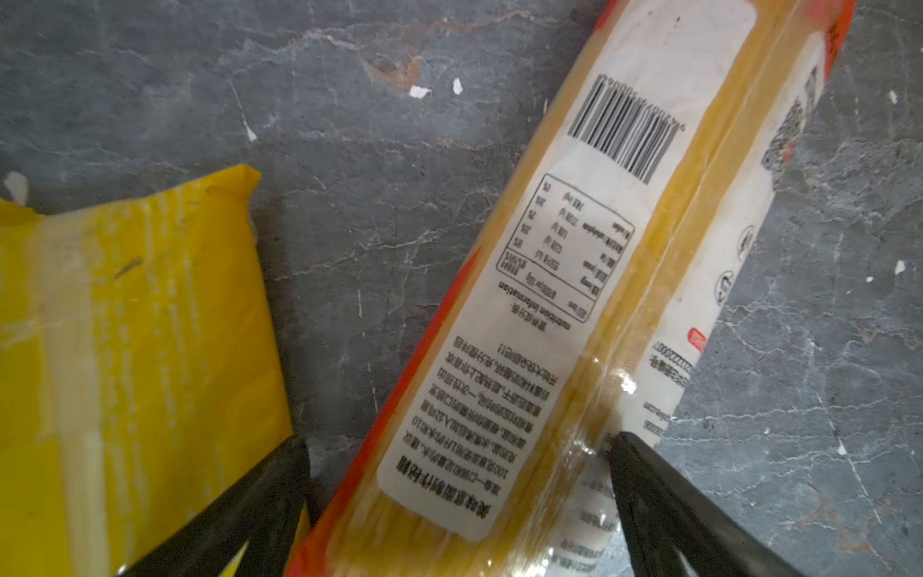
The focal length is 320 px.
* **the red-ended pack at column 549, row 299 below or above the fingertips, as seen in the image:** above
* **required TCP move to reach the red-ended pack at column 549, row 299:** 2.6 cm to the right / 4.1 cm up / 1.5 cm forward
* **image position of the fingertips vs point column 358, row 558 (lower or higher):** higher
